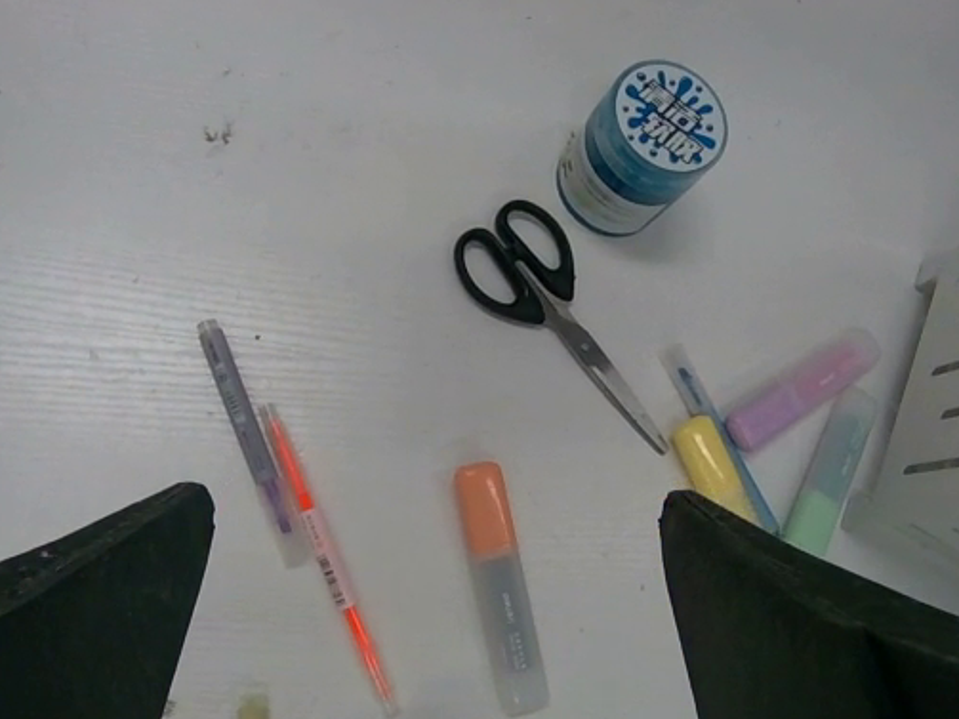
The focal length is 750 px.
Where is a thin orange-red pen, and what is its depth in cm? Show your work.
Position in the image: (311, 519)
Edges: (263, 406), (395, 714)
Size in pixels = √((395 − 263)² + (714 − 406)²) = 335 px
True size ≈ 15.6 cm
Depth = focal length × true size / size in pixels = 750 × 15.6 / 335 = 34.9 cm
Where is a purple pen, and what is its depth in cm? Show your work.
Position in the image: (837, 365)
Edges: (789, 369), (816, 408)
Size in pixels = √((816 − 789)² + (408 − 369)²) = 47 px
True size ≈ 2.6 cm
Depth = focal length × true size / size in pixels = 750 × 2.6 / 47 = 41.5 cm
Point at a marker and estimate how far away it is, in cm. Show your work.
Position in the image: (214, 342)
Edges: (206, 322), (299, 564)
Size in pixels = √((299 − 206)² + (564 − 322)²) = 259 px
True size ≈ 12.1 cm
Depth = focal length × true size / size in pixels = 750 × 12.1 / 259 = 35.0 cm
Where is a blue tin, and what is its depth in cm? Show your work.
Position in the image: (654, 132)
Edges: (593, 112), (689, 188)
Size in pixels = √((689 − 593)² + (188 − 112)²) = 122 px
True size ≈ 6.0 cm
Depth = focal length × true size / size in pixels = 750 × 6.0 / 122 = 36.9 cm
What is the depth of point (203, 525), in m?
0.145
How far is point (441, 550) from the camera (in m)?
0.362
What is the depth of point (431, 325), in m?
0.384
